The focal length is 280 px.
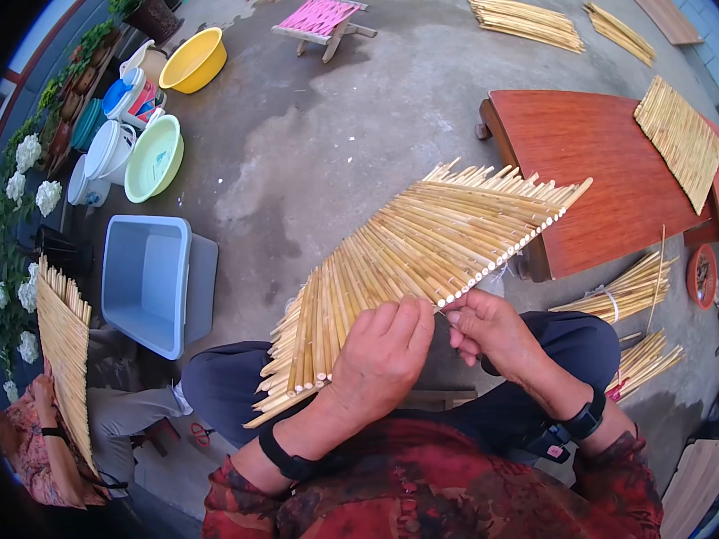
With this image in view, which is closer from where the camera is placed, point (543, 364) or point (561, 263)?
point (543, 364)

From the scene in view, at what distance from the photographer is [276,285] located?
778mm

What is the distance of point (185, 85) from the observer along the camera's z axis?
0.831 m

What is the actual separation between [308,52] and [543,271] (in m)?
1.050

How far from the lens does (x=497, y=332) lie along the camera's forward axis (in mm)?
235

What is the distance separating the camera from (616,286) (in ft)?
1.732

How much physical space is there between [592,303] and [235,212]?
1084mm

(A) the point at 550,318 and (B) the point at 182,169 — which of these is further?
(B) the point at 182,169

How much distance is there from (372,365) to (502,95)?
2.114 ft

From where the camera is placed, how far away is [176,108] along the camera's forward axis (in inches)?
35.31

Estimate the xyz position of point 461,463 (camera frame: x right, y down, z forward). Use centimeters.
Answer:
(9.8, 19.5, 21.3)

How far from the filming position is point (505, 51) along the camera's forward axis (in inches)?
26.35

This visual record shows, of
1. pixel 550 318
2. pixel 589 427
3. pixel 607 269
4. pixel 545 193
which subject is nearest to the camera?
pixel 589 427

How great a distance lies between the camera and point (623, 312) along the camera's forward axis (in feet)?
1.630

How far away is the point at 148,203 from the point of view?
0.895 meters

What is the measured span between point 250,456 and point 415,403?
547 millimetres

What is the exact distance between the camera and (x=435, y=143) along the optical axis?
710mm

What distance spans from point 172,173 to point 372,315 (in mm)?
1018

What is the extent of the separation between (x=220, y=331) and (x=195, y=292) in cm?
18.0

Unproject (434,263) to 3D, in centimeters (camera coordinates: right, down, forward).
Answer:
(9.1, -0.7, 32.7)

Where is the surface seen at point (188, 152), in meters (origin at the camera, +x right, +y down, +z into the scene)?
(-0.695, -0.459, 0.877)

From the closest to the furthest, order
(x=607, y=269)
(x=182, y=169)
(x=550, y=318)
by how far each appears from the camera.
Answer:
(x=550, y=318), (x=607, y=269), (x=182, y=169)

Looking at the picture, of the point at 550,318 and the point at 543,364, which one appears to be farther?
the point at 550,318
